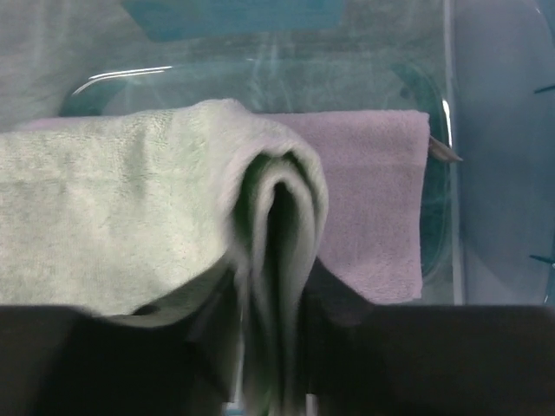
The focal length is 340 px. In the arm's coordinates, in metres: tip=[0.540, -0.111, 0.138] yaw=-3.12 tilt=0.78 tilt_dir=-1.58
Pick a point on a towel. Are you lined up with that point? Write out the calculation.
Towel: at (120, 207)
Where the gripper would land if lowered straight down: (271, 248)
Offset right in the picture ≈ -0.088 m
Offset up in the picture ≈ 0.014 m
Picture right, in the arm's axes = (cos(yaw), sin(yaw)) = (cos(-3.12), sin(-3.12)) = (-1.000, -0.022)
Picture up, in the arm's axes = (-sin(yaw), cos(yaw)) = (0.022, -1.000)
Move = offset right * picture right + offset up * picture up = -0.088 * (-1.000, -0.022) + 0.014 * (0.022, -1.000) = (0.088, -0.012) m
Goal = tip + move = (0.540, -0.111) + (0.088, -0.012) = (0.628, -0.123) m
Distance to move = sqrt(0.088^2 + (-0.012)^2) = 0.089 m
Lined up (within 0.02 m)? 0.089 >= 0.02, so no
